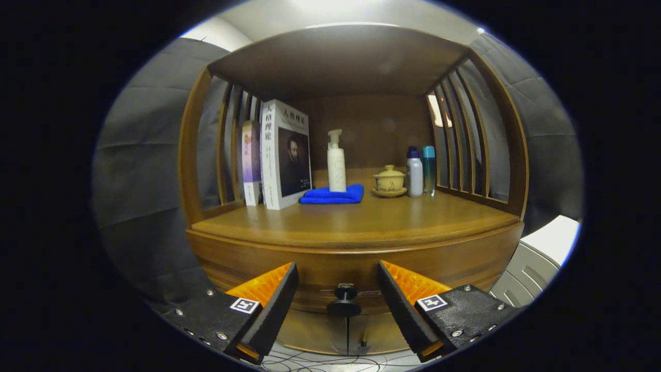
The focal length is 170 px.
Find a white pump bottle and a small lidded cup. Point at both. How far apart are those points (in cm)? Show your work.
White pump bottle: pixel (336, 161), depth ~ 40.6 cm
Small lidded cup: pixel (389, 181), depth ~ 37.5 cm
Offset in the image plane ~ 13.5 cm
Depth offset = 40.6 - 37.5 = 3.1 cm
Distance = sqrt(offset in the image plane**2 + depth offset**2) = sqrt(13.5**2 + 3.1**2) = 13.9 cm
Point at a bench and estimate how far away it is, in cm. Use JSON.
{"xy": [361, 222], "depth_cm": 23.2}
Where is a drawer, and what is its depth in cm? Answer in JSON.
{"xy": [356, 282], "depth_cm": 16.8}
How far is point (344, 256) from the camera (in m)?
0.165
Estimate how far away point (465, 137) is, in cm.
27.1
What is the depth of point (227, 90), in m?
0.262
